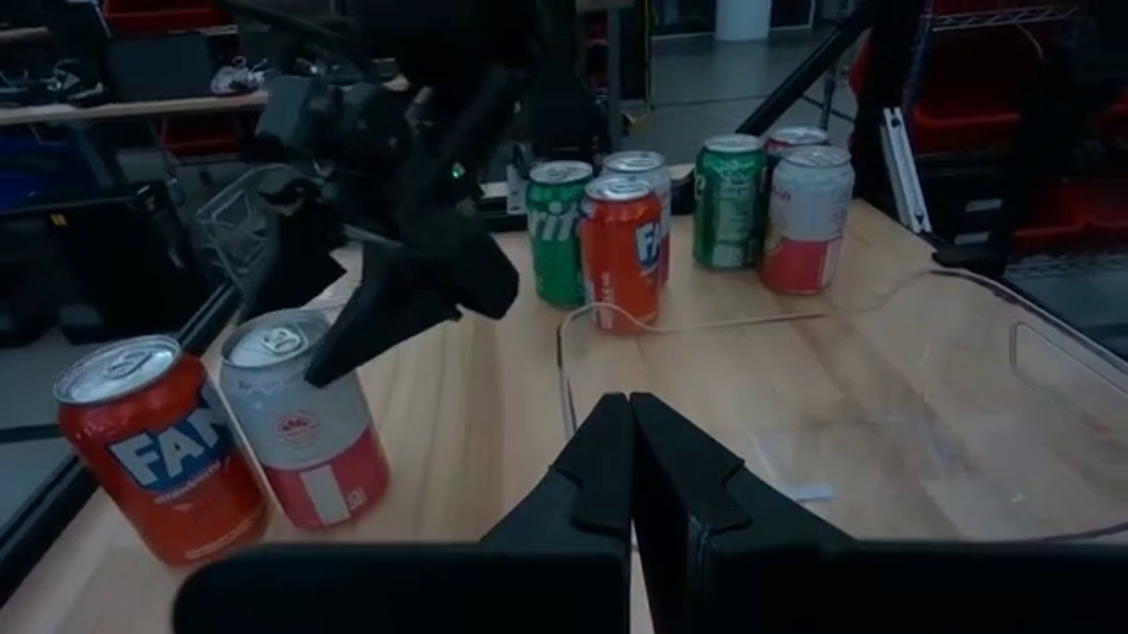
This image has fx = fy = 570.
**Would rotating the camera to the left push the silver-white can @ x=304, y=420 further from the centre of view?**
no

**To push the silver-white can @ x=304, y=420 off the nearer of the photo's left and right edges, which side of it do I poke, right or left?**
right

